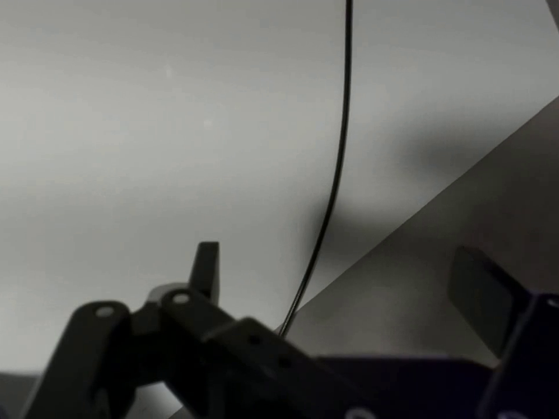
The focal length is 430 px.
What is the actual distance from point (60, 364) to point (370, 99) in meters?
0.276

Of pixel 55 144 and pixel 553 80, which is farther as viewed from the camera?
pixel 553 80

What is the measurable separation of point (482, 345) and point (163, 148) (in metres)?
0.315

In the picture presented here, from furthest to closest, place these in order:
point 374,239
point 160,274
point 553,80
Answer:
point 553,80 → point 374,239 → point 160,274

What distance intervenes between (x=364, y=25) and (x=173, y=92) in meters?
0.143

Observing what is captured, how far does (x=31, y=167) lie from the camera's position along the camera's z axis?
250 millimetres

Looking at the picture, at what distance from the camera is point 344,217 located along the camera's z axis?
320 millimetres

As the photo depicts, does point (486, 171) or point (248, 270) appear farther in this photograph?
point (486, 171)

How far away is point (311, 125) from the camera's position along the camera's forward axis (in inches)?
11.88

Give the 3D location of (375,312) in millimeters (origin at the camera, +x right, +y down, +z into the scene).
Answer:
(75, 81, 339)

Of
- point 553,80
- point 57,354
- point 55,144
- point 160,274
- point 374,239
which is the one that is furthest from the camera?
point 553,80

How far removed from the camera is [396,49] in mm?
314

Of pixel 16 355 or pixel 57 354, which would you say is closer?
pixel 57 354

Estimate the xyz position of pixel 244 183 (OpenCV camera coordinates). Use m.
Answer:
(-0.024, -0.018, 0.292)

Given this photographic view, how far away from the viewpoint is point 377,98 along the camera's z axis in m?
0.314

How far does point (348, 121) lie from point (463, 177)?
0.363 feet

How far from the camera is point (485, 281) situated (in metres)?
0.139

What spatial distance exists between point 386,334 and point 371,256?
6.7 centimetres

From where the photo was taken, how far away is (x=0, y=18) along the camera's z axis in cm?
23.6

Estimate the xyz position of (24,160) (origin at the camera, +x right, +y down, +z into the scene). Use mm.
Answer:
(-152, -29, 249)

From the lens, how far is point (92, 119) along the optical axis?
0.258 meters

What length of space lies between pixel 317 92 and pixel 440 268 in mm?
175

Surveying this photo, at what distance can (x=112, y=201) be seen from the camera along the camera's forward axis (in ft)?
0.877
